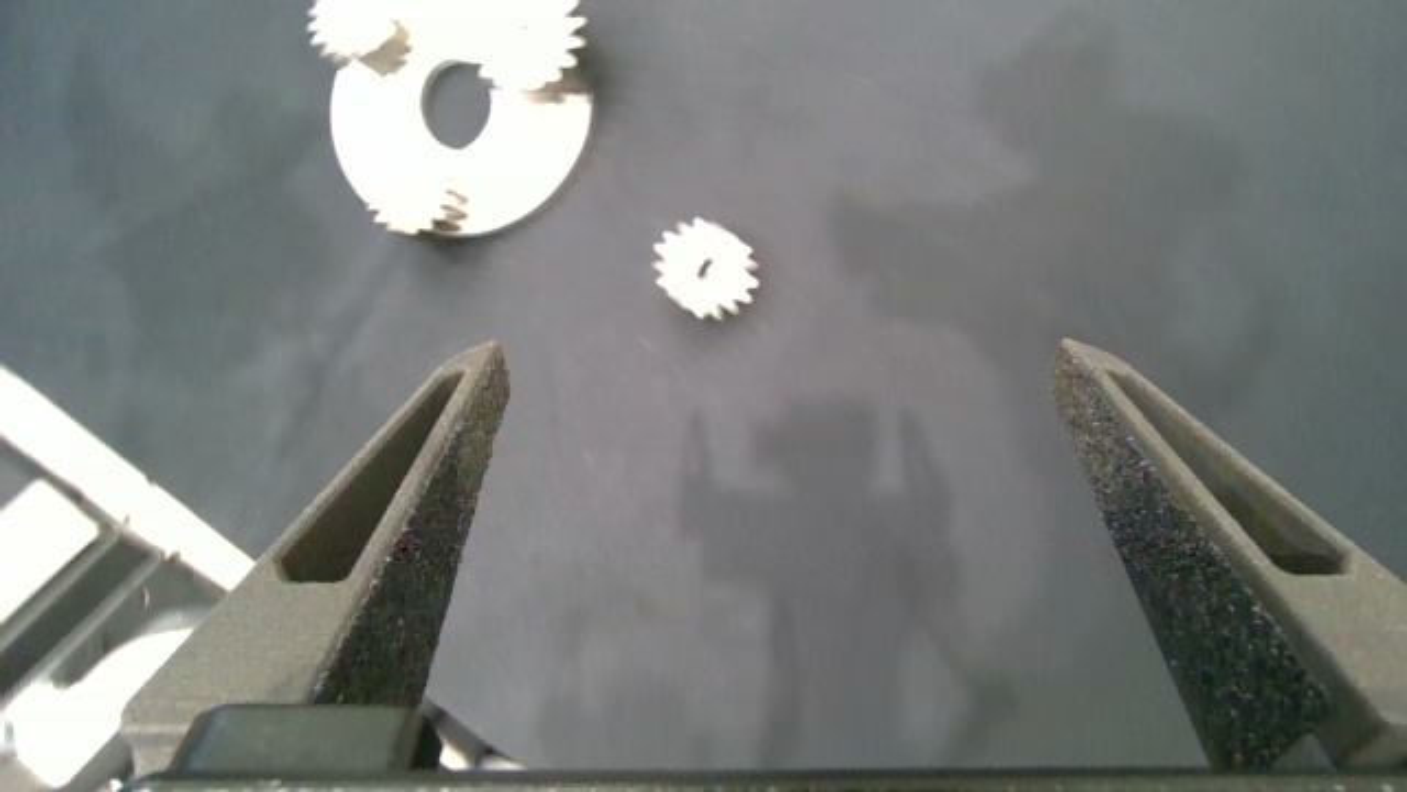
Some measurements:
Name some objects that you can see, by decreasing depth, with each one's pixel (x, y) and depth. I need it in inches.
- white plastic part: [56, 733]; 16.7 in
- white plastic part: [40, 529]; 16.7 in
- white plastic part: [45, 434]; 16.6 in
- small white gear: [414, 207]; 13.6 in
- small white gear: [702, 267]; 13.2 in

